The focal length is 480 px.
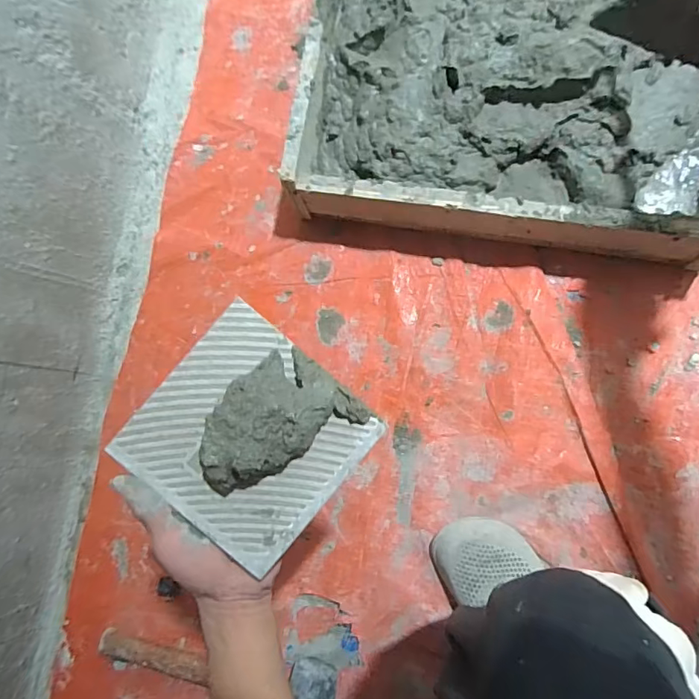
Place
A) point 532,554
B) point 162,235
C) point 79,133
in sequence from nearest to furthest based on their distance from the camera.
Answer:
point 532,554
point 79,133
point 162,235

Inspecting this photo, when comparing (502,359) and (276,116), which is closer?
(502,359)

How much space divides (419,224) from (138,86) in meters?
0.449

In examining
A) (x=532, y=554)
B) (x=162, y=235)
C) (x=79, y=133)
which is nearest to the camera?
(x=532, y=554)

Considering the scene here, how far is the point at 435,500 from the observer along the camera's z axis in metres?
0.631

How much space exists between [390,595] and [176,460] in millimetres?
398

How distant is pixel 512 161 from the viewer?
0.628 m

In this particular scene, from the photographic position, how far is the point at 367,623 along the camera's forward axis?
0.616 metres

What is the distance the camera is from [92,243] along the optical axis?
2.268 feet

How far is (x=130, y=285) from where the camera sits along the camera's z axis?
76.0cm

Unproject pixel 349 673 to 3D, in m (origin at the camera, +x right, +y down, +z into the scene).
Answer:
(0.000, 0.448, 0.619)

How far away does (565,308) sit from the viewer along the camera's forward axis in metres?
0.631

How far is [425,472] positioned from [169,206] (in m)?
0.528

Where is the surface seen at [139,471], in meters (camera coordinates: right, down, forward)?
(-0.157, 0.094, 0.362)

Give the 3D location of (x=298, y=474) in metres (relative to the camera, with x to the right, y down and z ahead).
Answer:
(-0.038, 0.097, 0.360)

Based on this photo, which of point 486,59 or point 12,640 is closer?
point 486,59

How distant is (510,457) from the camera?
2.005 ft

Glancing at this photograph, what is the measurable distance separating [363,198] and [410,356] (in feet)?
0.685

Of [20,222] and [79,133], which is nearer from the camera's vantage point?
[20,222]

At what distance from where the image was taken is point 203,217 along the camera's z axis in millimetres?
737

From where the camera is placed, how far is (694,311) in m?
0.607

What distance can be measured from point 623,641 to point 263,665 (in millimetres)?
257

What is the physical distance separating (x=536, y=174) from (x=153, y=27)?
1.860 ft
